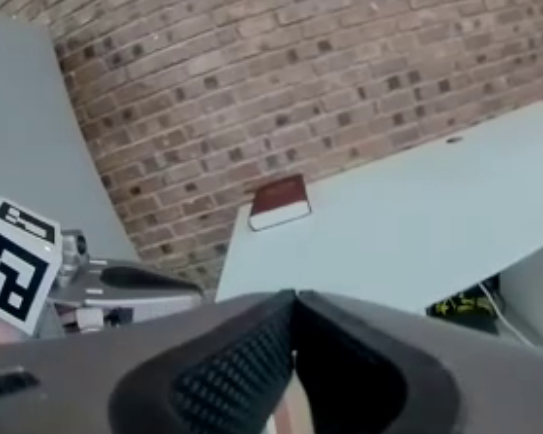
[request] Looking at this photo, what's the depth of the surface at (129, 253)? Answer in cm. Reply in plain English.
[reply] The z-distance from the camera to the surface at (129, 253) is 94.5 centimeters.
[request] From the camera's viewpoint, is the surface at (37, 248) closer in than the surface at (232, 123)?
[reply] Yes.
[request] how far apart the surface at (129, 253) and the surface at (37, 248)
Answer in cm. Reply in plain English.
[reply] The distance from the surface at (129, 253) to the surface at (37, 248) is 81.7 centimeters.
